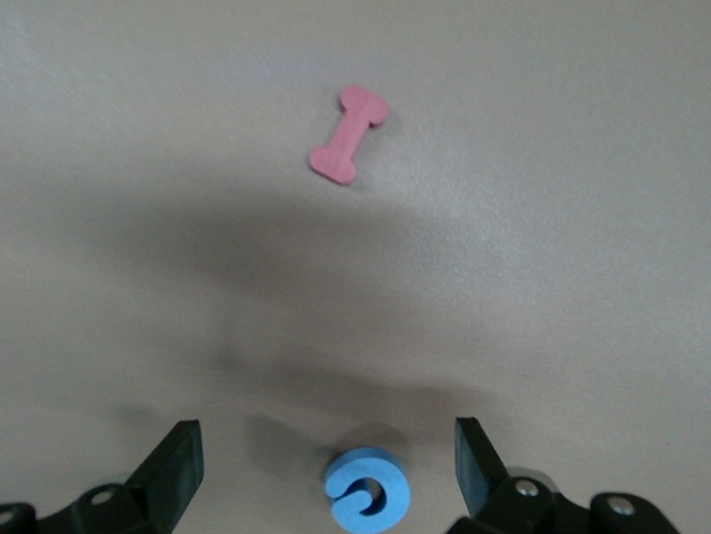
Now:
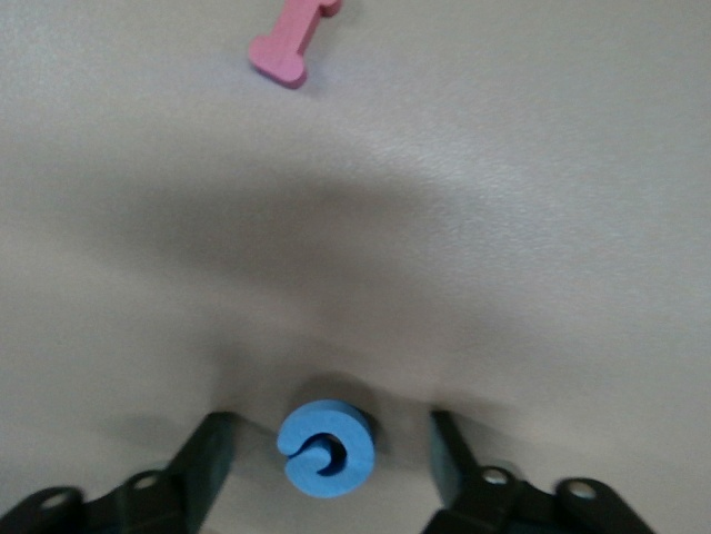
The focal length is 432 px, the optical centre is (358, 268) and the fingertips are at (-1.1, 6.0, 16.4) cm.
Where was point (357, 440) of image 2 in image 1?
[394, 483]
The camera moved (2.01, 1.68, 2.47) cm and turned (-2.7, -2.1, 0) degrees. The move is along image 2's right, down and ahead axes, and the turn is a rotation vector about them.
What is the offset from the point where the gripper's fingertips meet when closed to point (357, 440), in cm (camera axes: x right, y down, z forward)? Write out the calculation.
Same point in image 1: (394, 483)
Lens distortion: small
Without the rotation = (394, 483) rotated by (2.7, 2.1, 0) degrees = (409, 459)
Disparity in x = 409 - 357 = 52 px
Pixels from centre = 409 - 358 = 51 px
Depth = (focal length * move right - pixels from centre * move ahead) / disparity = (432 * 2.01 - 51 * 2.47) / 52 = (868.32 - 125.97) / 52 = 742.35 / 52 = 14.3 cm
Right of the camera = (x - centre x) * depth / focal length = (357 - 358) * 14.3 / 432 = 0.0 cm
Down from the camera = (y - centre y) * depth / focal length = (440 - 268) * 14.3 / 432 = 5.7 cm
From the fingertips = (right, down, depth) - fingertips = (0.0, 5.7, 14.3) - (-1.1, 6.0, 16.4) = (1.1, -0.3, -2.1) cm
Between the fingers? yes
